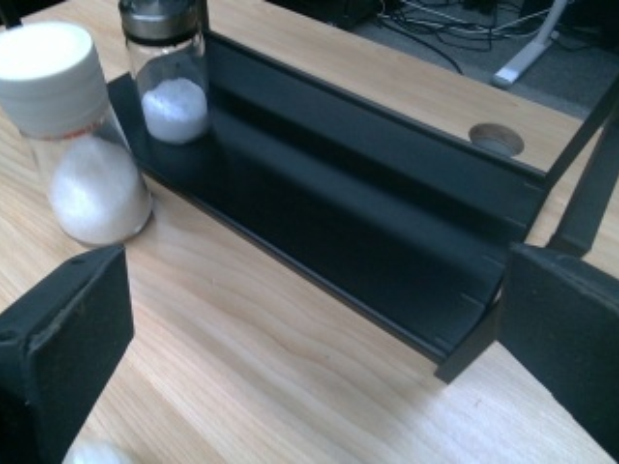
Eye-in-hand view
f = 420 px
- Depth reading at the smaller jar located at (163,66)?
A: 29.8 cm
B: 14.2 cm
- A
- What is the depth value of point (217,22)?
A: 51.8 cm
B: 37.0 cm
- A
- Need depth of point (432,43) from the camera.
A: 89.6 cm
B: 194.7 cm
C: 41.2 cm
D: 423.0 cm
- B
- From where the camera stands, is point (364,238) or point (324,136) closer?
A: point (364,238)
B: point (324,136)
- A
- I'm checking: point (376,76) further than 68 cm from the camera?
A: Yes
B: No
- B
